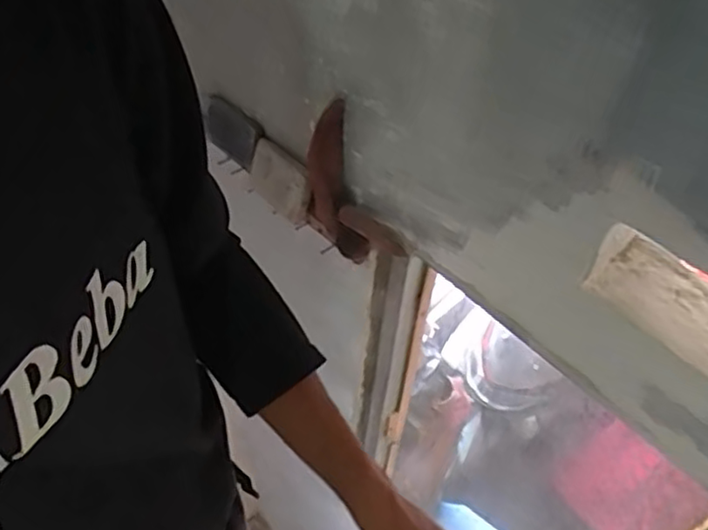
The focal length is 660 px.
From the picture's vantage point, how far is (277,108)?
2.731 feet

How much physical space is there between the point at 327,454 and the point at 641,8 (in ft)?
1.22

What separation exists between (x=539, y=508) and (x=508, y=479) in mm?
116

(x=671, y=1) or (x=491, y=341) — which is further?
(x=491, y=341)

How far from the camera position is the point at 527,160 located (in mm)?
556

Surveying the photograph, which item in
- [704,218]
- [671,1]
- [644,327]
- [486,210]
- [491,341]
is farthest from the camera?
[491,341]

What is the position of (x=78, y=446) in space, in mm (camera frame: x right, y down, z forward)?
(-122, 81, 294)

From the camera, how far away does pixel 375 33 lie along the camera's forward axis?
2.077ft

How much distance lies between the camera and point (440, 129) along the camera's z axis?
624mm

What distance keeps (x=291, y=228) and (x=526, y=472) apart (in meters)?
1.42

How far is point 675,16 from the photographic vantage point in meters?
0.43

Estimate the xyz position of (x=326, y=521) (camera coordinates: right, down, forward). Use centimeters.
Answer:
(-6.7, 62.7, 162.0)

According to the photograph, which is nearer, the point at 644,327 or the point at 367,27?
the point at 644,327

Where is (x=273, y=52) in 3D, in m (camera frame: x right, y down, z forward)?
(-0.095, -0.249, 0.779)

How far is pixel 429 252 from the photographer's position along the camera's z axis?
2.430 ft

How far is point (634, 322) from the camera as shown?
1.866 ft

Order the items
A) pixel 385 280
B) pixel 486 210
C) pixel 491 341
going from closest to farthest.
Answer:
1. pixel 486 210
2. pixel 385 280
3. pixel 491 341

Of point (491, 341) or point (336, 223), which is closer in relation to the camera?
point (336, 223)

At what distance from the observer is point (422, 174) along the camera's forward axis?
0.68 m

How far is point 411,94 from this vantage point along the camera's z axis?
0.63 meters

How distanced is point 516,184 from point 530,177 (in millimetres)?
20

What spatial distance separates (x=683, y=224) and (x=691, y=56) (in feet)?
0.39

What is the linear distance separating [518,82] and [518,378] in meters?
1.56
